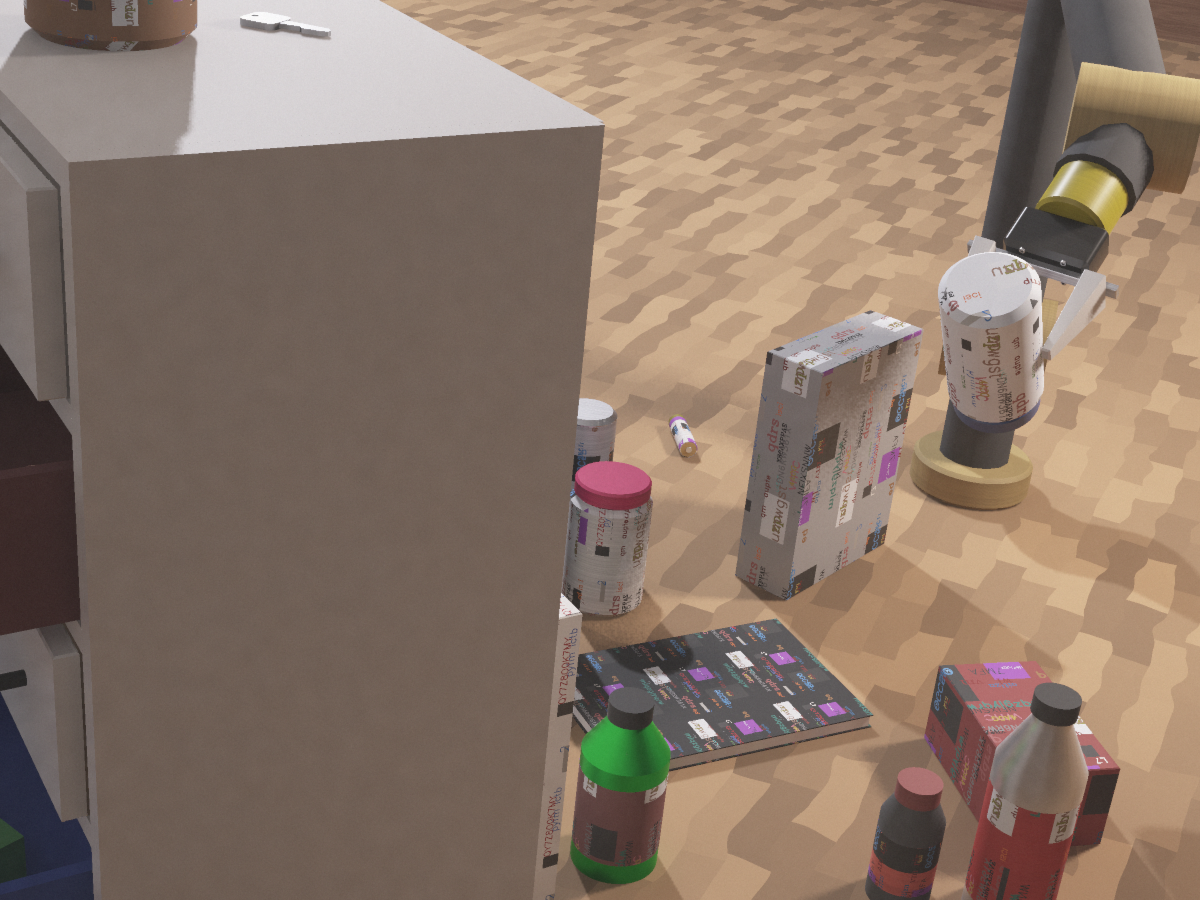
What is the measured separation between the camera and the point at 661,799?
114.4 centimetres

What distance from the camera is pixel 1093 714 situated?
139.5 centimetres

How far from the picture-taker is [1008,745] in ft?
3.647

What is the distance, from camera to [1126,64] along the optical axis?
1393mm

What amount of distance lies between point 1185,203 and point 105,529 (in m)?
2.361

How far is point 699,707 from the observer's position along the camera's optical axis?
133.2cm

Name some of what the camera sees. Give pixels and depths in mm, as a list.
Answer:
- box (826, 451): 1471 mm
- battery (682, 435): 1760 mm

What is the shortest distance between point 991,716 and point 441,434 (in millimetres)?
613

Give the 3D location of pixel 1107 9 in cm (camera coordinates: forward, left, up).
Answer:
(143.0, -42.0, 36.4)

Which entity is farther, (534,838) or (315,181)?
(534,838)

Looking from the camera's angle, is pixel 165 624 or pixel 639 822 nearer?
pixel 165 624

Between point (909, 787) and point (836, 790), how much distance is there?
0.498 ft

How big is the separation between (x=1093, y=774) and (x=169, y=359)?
76.8 centimetres

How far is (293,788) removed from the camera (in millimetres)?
844

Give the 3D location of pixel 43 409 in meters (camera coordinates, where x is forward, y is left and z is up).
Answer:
(0.949, 0.305, 0.022)

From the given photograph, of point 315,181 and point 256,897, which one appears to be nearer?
point 315,181

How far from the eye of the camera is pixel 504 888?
3.121ft

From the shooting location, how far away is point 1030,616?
5.012ft
